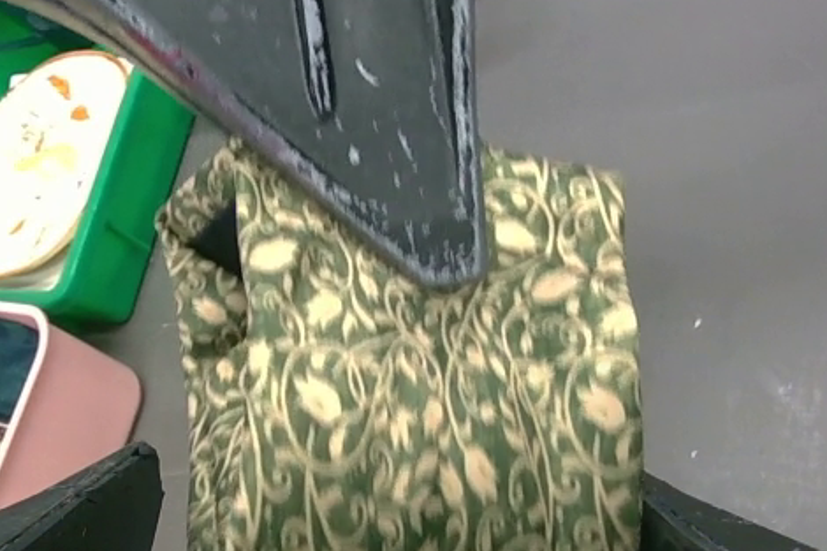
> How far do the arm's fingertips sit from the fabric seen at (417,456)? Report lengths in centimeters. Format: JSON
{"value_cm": 5.8}
